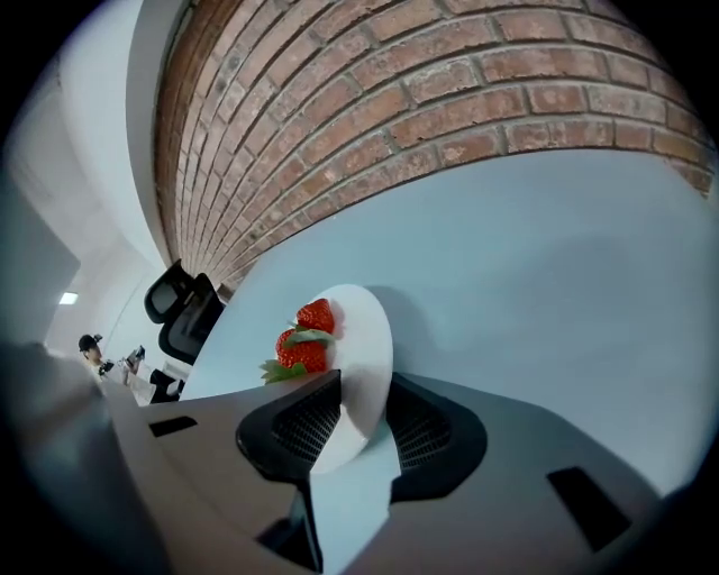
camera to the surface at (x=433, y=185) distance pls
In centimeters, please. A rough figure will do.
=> 24 centimeters
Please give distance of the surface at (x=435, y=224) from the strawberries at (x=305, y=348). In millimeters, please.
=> 188 millimeters
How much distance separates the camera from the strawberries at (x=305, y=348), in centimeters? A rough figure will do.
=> 12 centimeters
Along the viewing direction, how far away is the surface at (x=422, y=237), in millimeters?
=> 179 millimeters
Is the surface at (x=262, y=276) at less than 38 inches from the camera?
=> Yes
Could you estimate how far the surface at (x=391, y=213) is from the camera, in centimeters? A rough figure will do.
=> 25 centimeters
